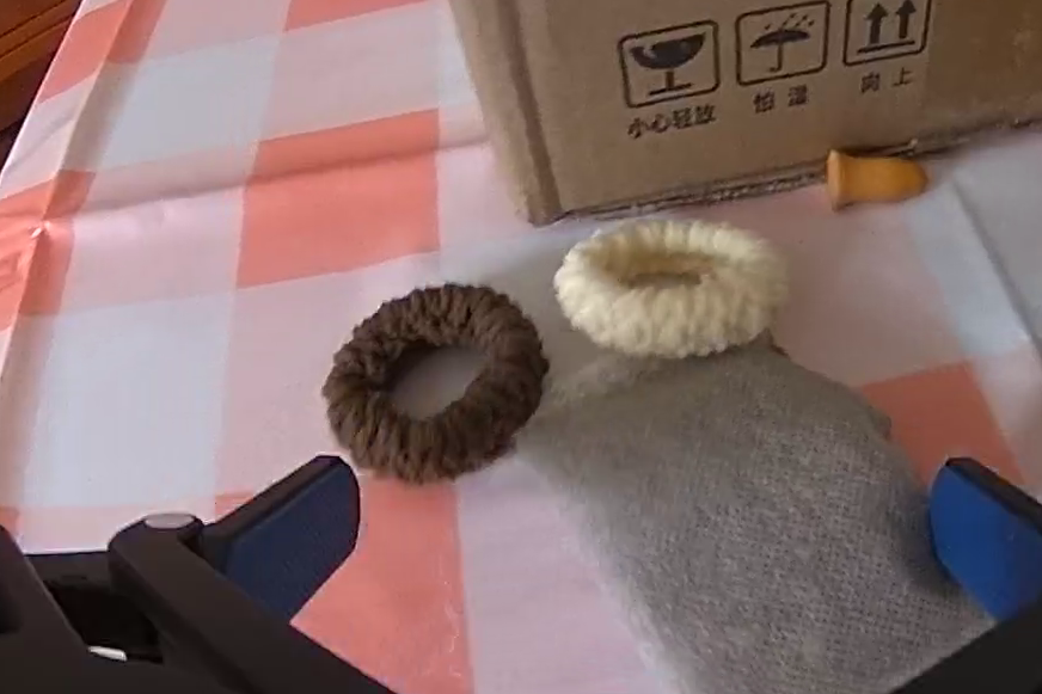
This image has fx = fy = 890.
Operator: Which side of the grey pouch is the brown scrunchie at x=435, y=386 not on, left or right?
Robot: right
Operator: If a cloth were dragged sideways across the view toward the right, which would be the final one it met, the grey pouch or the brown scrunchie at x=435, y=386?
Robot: the grey pouch
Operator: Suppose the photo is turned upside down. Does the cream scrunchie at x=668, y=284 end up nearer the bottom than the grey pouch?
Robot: yes
